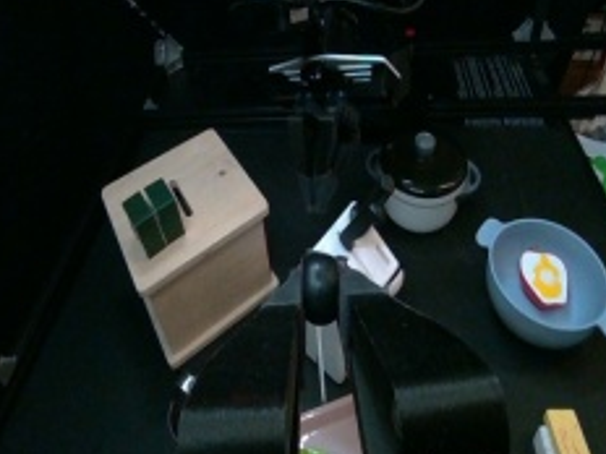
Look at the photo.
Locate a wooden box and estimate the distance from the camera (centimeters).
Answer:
(191, 238), 41.6 cm
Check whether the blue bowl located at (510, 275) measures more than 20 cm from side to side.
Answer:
nope
